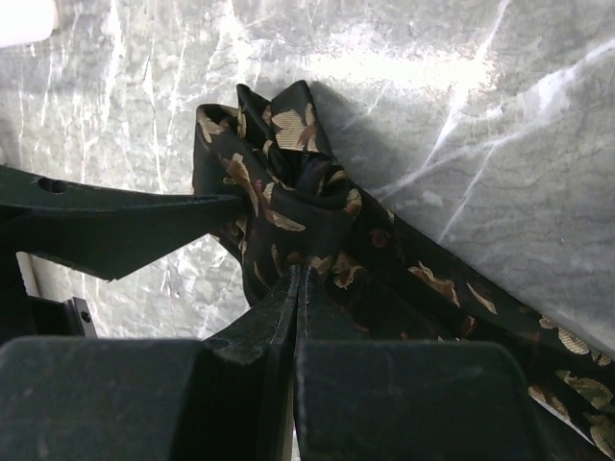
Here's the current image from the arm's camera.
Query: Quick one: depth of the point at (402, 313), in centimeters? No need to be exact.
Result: 17
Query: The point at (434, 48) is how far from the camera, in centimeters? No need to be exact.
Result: 14
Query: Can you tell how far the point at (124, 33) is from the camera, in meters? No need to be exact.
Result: 0.25
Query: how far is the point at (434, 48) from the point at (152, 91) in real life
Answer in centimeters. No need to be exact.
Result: 19
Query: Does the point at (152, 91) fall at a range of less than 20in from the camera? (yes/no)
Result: Yes
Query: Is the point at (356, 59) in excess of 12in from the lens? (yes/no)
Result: No
